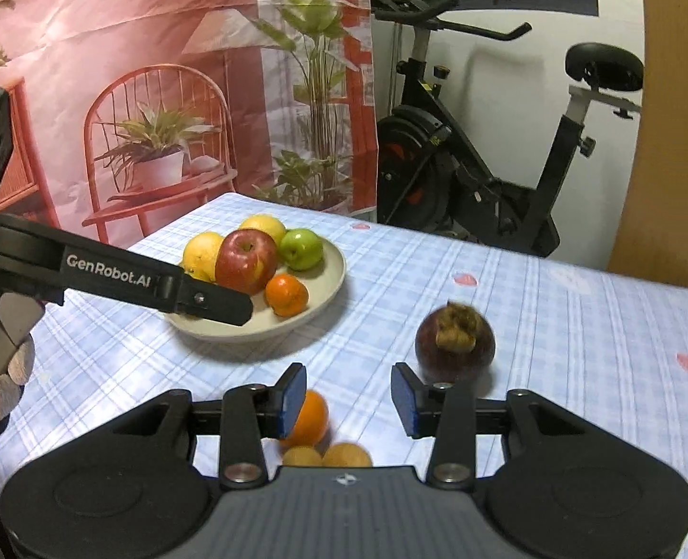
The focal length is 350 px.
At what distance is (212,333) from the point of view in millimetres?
305

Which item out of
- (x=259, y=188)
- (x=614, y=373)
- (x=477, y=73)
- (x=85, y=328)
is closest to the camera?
(x=614, y=373)

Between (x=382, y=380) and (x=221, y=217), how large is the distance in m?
0.407

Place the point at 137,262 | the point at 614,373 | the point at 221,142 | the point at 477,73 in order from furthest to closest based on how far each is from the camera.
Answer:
the point at 477,73, the point at 221,142, the point at 614,373, the point at 137,262

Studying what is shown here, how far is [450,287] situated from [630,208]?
0.354 metres

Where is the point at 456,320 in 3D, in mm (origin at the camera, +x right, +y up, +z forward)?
(75, -27, 228)

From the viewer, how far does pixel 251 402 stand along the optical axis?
88 mm

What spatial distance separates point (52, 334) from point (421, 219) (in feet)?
3.857

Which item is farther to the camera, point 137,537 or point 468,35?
point 468,35

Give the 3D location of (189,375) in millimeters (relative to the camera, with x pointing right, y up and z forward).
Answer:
(-128, -80, 269)

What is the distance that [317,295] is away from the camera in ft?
1.135

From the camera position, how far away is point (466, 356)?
219mm

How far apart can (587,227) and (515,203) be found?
1.050 feet

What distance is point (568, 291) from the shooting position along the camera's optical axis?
1.086ft

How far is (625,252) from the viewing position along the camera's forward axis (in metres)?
0.434

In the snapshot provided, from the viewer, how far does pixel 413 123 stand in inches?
43.09

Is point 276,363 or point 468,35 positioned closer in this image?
point 276,363

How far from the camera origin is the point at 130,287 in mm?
116

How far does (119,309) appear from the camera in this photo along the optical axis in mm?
345

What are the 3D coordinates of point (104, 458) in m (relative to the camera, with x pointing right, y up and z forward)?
(-0.047, -0.034, 0.051)

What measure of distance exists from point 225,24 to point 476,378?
964 millimetres

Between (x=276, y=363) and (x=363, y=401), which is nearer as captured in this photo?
(x=363, y=401)

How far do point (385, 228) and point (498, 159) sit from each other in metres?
0.955
